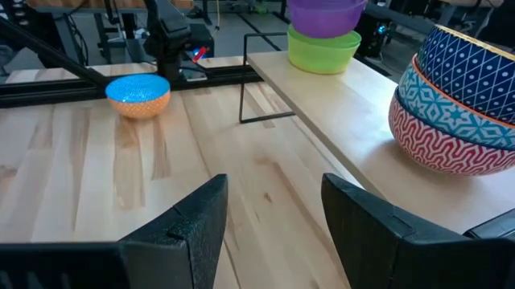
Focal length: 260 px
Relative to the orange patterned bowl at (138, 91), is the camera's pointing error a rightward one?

yes

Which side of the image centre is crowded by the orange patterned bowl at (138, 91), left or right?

left

